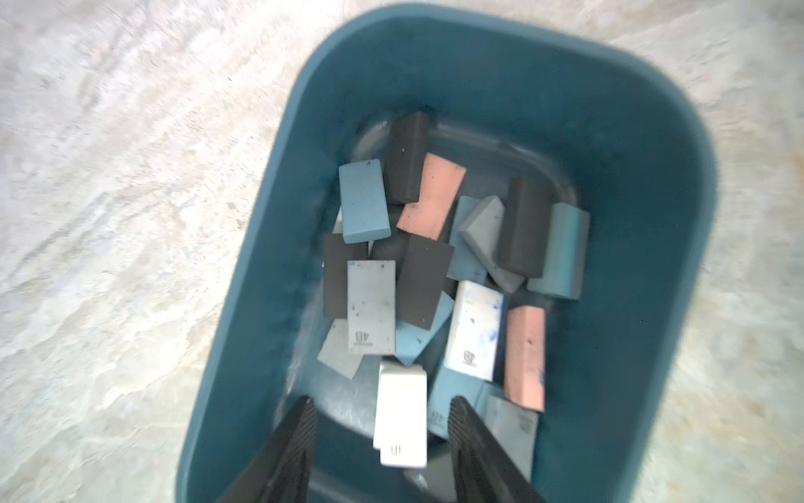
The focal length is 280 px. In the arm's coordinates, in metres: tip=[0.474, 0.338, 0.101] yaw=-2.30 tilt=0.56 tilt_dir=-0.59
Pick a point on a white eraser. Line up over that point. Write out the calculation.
White eraser: at (403, 418)
Going straight down, the gripper lands at: (395, 359)
Error right in the image: about 0.005 m
Error up in the image: about -0.026 m
Image right, in the arm's axes = (cos(yaw), sin(yaw)) = (cos(-2.30), sin(-2.30)) = (-0.666, -0.746)
Image up, in the arm's axes = (-sin(yaw), cos(yaw)) = (0.746, -0.666)
Move = error right * image right + error up * image up = 0.005 * (-0.666, -0.746) + (-0.026) * (0.746, -0.666) = (-0.023, 0.014) m
New position = tip + move = (0.474, 0.338) + (-0.023, 0.014) = (0.451, 0.352) m
Length of the move = sqrt((-0.023)^2 + 0.014^2) = 0.027 m
Lined up already (within 0.02 m)? 0.027 >= 0.02, so no
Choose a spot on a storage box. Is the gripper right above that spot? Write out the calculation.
Storage box: at (652, 218)
Going straight down, the gripper lands at: (395, 359)
Error right in the image: about 0.107 m
Error up in the image: about 0.065 m
Image right, in the arm's axes = (cos(yaw), sin(yaw)) = (cos(-2.30), sin(-2.30)) = (-0.666, -0.746)
Image up, in the arm's axes = (-sin(yaw), cos(yaw)) = (0.746, -0.666)
Move = error right * image right + error up * image up = 0.107 * (-0.666, -0.746) + 0.065 * (0.746, -0.666) = (-0.023, -0.123) m
New position = tip + move = (0.474, 0.338) + (-0.023, -0.123) = (0.451, 0.215) m
Length of the move = sqrt((-0.023)^2 + (-0.123)^2) = 0.125 m
Lined up (within 0.02 m)? 0.125 >= 0.02, so no
